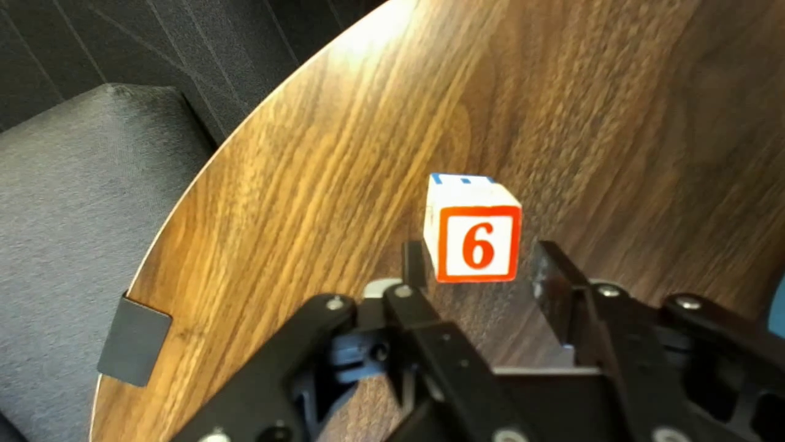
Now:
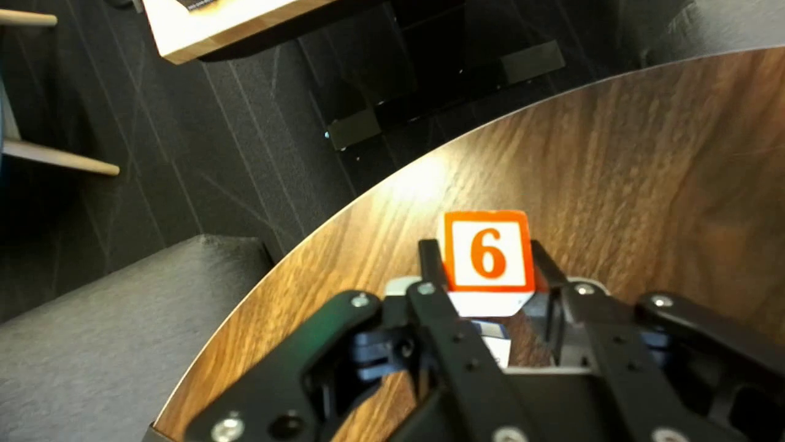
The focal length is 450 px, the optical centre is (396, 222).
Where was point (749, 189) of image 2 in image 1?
[750, 31]
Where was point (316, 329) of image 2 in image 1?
on the gripper
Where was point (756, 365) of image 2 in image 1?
on the gripper
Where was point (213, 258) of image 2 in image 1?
[128, 111]
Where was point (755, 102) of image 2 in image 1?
out of view
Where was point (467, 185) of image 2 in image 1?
[463, 23]
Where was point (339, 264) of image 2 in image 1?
[318, 118]
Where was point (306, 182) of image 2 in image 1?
[223, 19]
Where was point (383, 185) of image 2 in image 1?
[366, 22]
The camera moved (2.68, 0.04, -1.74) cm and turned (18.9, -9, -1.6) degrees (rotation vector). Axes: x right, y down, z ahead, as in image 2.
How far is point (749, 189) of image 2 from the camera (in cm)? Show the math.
Match in image 1: (750, 31)
Lens distortion: small
With the camera's turn undone = (750, 31) rotated by (-18.9, 9, 1.6) degrees = (847, 186)
Shift in x = 847 - 749 = 98 px
Pixels from centre = 847 - 396 = 451 px
Depth = (focal length × move right - pixels from centre × move ahead) / shift = (450 × 2.68 - 451 × (-1.74)) / 98 = (1206 - (-784.74)) / 98 = 1990.74 / 98 = 20.3 cm
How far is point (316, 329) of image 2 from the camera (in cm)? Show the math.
Match in image 1: it moves with the camera, so can't triangulate
Depth by eye ≈ 10.7 cm
